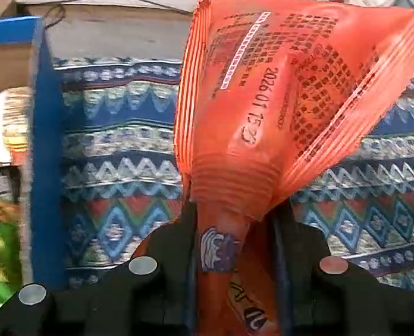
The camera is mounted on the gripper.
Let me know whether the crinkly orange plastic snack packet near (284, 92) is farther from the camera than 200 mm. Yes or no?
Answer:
No.
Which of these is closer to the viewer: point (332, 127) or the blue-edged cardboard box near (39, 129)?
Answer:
Point (332, 127) is in front.
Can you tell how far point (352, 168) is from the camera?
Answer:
Close to 363 mm.
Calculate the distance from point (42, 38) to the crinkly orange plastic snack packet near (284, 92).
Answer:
The distance is about 227 mm.
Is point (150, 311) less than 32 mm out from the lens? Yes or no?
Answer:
No.
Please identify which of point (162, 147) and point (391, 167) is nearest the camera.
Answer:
That would be point (162, 147).
